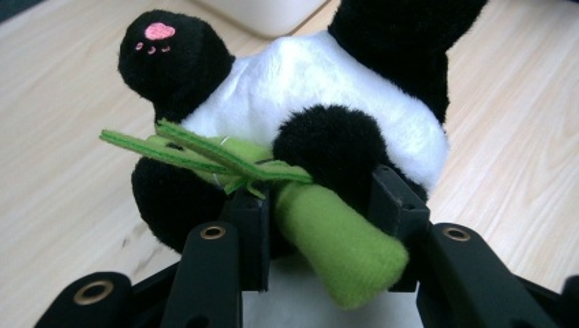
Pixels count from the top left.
depth of the spot at (123, 168)
In mm, please.
Answer:
approx. 256 mm
How much distance separates the camera from the spot at (198, 241) in mm?
Answer:
approx. 66 mm
From the camera's viewpoint, is the spot at (217, 26) closer in than the spot at (63, 212)? True or false?
Answer:
false
Give the depth of the spot at (29, 112) relative to the camera. In mm, please.
Answer:
approx. 283 mm
Is the spot at (512, 226) more distant from the camera than 400 mm? True or false?
Answer:
false
Range to the spot at (348, 315) in mm?
Answer:
approx. 203 mm
I'd like to know the distance between the spot at (63, 212) and the spot at (348, 315). In mm, please.
Answer:
approx. 237 mm
